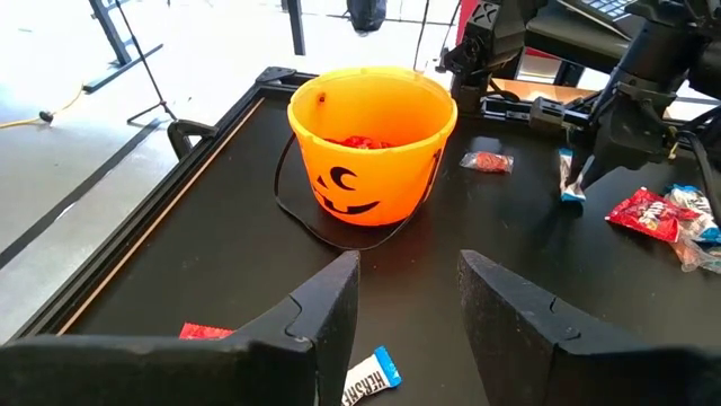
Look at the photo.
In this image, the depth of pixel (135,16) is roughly 3.205m.
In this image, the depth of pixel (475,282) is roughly 0.087m.
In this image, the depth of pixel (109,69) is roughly 2.532m.
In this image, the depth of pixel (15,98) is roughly 2.278m.
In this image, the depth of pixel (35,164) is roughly 1.846m.
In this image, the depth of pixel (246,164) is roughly 0.529m.
